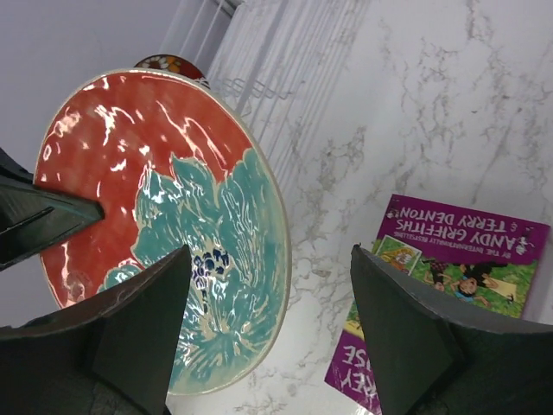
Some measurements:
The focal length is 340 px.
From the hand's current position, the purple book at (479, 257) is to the right.
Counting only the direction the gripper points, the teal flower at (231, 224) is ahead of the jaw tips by 46 millimetres.
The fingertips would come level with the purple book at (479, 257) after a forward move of 67 millimetres.
